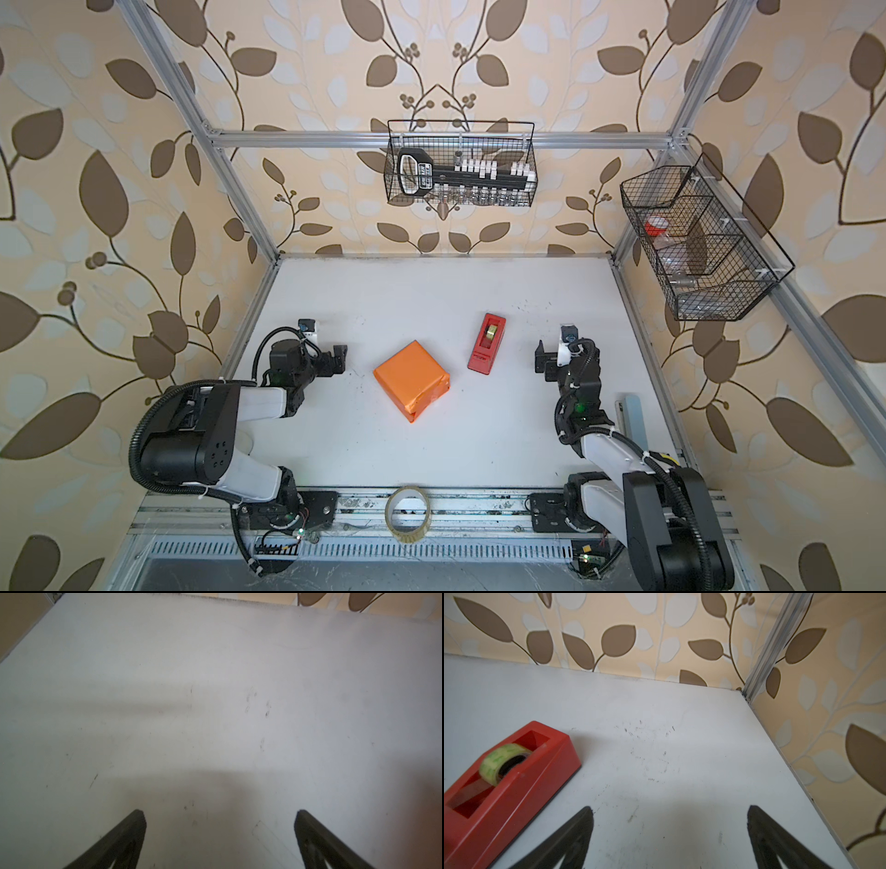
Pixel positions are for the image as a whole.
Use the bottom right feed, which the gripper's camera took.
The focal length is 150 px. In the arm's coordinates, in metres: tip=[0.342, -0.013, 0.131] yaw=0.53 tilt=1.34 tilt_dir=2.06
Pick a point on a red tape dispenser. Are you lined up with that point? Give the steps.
Red tape dispenser: pixel (503, 774)
Where the gripper would land if lowered straight down: (651, 863)
Offset right in the image ≈ -0.160 m
Offset up in the image ≈ 0.055 m
Image right, in the arm's axes = (cos(yaw), sin(yaw)) = (cos(0.53), sin(0.53)) = (0.863, 0.506)
Image up, in the arm's axes = (-sin(yaw), cos(yaw)) = (-0.506, 0.863)
Move = offset right * image right + offset up * image up = -0.160 * (0.863, 0.506) + 0.055 * (-0.506, 0.863) = (-0.166, -0.033) m
New position = tip + move = (0.342, -0.013) + (-0.166, -0.033) = (0.176, -0.046) m
Length of the move = sqrt((-0.166)^2 + (-0.033)^2) = 0.169 m
Lined up (within 0.02 m)? 0.169 >= 0.02, so no
